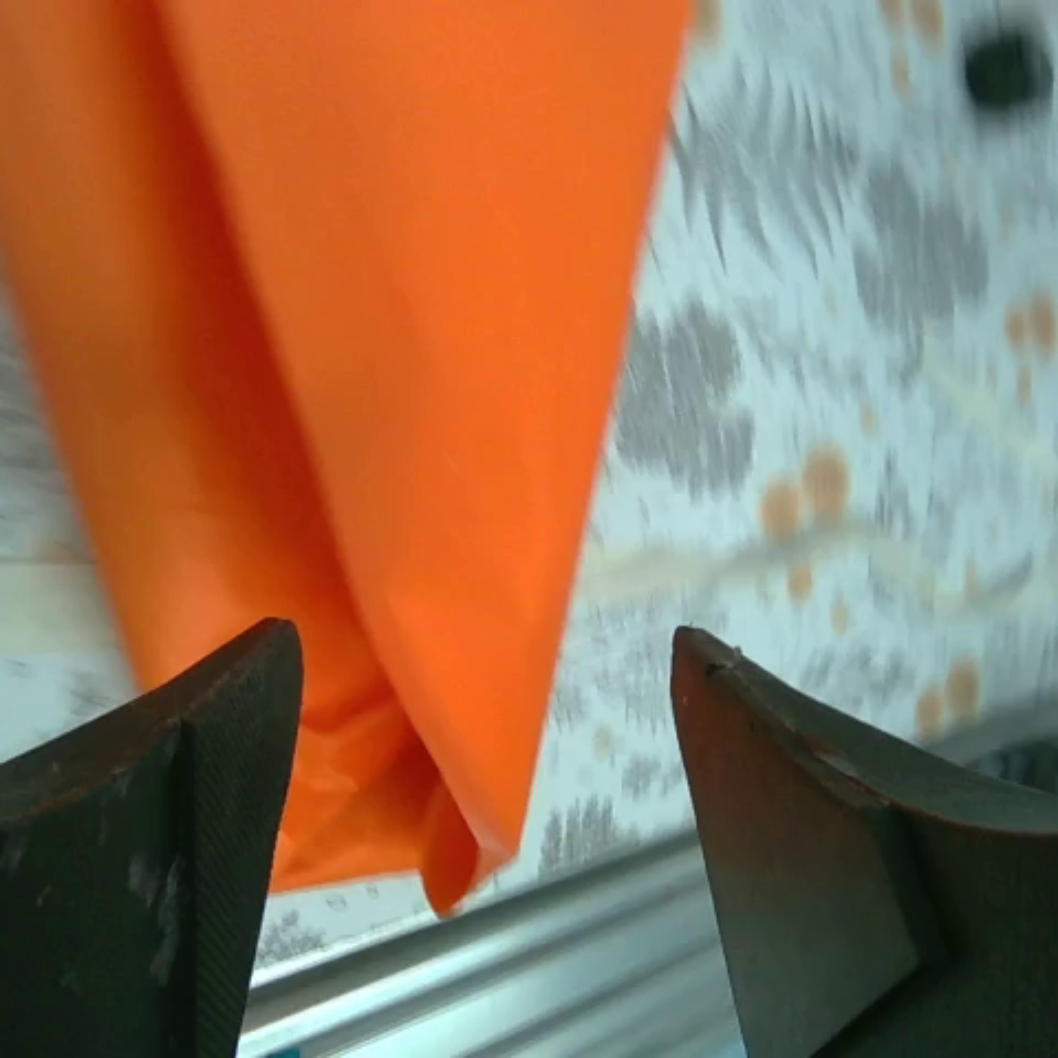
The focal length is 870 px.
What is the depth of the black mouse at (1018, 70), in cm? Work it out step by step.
Real size: about 5.4 cm
Edge pixels: (966, 70), (1052, 70)
Size in the image = 1052 - 966 = 86 px
Distance = focal length * real size / size in the image = 870 * 5.4 / 86 = 54.6 cm
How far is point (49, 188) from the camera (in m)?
0.205
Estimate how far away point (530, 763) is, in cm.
28.6
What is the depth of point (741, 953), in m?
0.108
